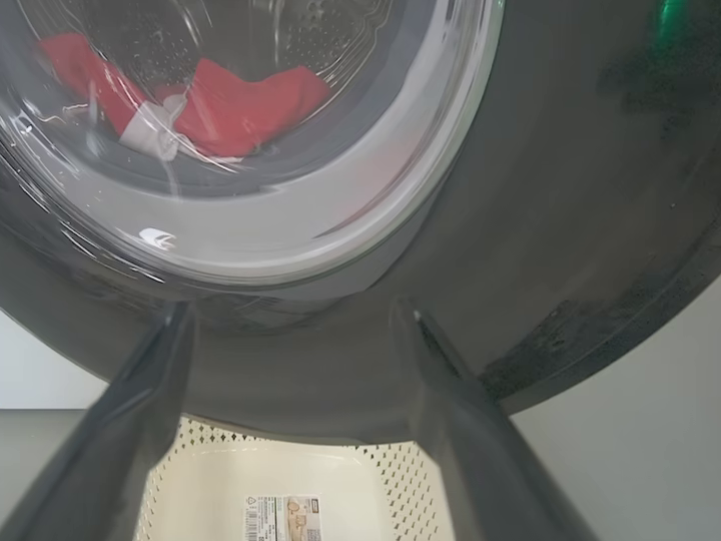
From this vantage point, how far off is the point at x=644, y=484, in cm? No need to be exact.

I'd say 65 cm.

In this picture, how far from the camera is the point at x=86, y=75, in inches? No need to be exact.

Around 14 in.

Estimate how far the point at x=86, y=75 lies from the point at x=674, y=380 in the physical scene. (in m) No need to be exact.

roughly 0.90 m

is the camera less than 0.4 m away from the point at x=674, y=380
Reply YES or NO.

NO

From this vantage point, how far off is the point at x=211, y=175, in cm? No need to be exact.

Looks like 40 cm.

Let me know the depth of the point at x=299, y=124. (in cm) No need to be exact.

I'd estimate 42 cm.

